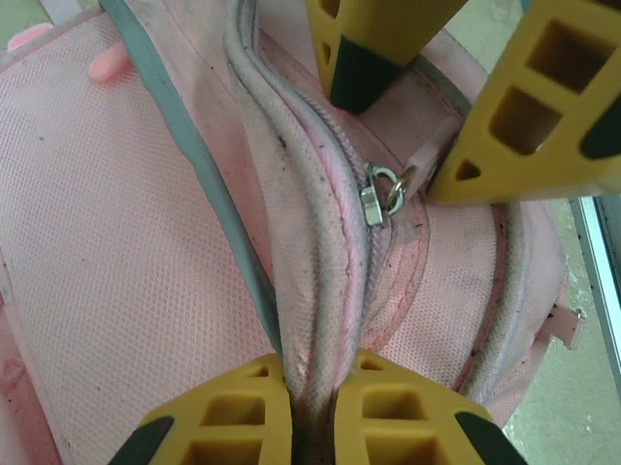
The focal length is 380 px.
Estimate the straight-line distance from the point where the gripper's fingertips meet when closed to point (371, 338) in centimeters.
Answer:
2.0

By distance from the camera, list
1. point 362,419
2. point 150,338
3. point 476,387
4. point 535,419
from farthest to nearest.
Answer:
point 535,419
point 150,338
point 476,387
point 362,419

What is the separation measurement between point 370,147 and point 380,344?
58 millimetres

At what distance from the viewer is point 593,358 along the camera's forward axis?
202 millimetres

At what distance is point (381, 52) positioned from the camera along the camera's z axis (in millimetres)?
98

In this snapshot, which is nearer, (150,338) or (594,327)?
(150,338)

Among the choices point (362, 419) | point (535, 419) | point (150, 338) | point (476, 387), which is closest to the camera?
point (362, 419)

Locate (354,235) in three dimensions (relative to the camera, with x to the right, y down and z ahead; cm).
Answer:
(1.0, 0.1, 7.6)

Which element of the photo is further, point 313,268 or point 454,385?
point 454,385

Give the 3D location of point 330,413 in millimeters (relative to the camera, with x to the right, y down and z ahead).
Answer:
(4, 30, 63)

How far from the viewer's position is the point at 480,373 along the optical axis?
0.10 meters

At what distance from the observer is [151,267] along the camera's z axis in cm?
12.8

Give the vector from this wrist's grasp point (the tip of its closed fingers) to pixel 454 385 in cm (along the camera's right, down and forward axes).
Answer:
(3.7, 0.6, 0.6)

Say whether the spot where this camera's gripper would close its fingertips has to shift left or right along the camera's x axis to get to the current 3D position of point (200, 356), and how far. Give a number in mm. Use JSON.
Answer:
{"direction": "left", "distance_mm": 35}

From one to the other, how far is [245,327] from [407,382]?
0.198ft

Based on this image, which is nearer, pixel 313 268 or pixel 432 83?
pixel 313 268

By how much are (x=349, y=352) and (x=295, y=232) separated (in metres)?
0.03

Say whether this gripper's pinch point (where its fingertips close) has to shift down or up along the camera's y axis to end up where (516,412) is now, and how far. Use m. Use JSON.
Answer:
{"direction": "down", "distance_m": 0.058}

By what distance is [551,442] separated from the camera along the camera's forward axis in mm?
189

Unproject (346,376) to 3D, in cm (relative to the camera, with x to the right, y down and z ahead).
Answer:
(0.8, 2.8, 7.5)

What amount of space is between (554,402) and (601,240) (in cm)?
10.6

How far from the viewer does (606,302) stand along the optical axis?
21.7cm

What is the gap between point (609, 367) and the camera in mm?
201

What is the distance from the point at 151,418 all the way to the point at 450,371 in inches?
2.91

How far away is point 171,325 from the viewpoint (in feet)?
0.40

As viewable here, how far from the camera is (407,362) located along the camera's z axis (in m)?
0.10
